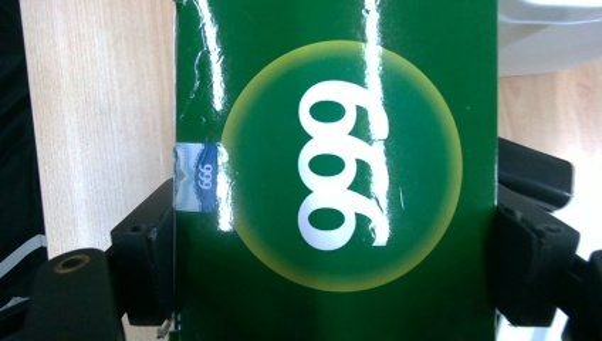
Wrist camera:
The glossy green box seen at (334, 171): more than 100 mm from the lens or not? No
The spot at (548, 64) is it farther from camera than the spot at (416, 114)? Yes
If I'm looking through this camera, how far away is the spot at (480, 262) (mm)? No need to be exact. 76 mm
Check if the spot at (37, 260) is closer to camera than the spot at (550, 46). No
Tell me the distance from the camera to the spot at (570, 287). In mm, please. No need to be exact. 65 mm
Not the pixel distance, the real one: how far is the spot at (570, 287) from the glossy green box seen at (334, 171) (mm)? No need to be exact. 55 mm
